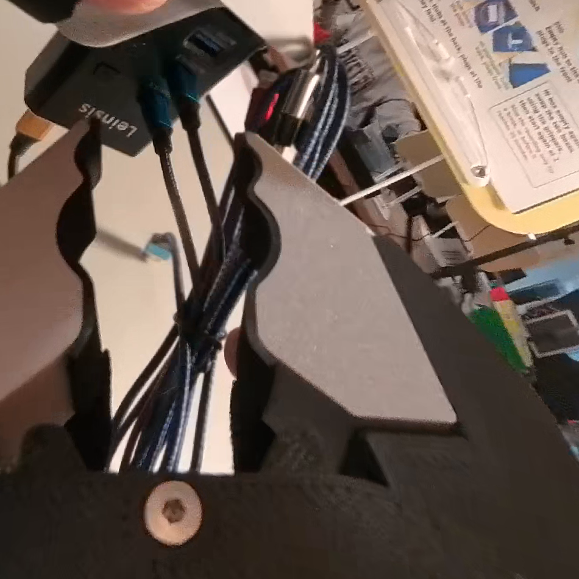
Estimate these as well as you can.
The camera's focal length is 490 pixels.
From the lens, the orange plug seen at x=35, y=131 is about 6.3 in away.
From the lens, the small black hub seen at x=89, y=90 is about 5.5 in away.
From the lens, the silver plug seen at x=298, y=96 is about 5.4 in away.
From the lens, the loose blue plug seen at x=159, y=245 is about 10.4 in away.
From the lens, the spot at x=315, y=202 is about 4.2 in away.
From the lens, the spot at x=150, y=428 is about 5.5 in away.
